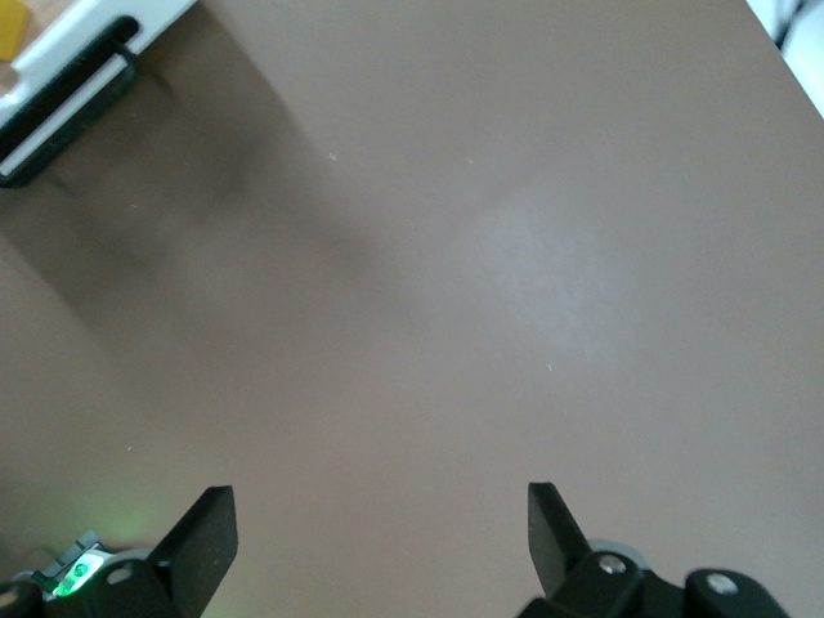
The separation between the fingertips and the handle measures 42.6 centimetres.
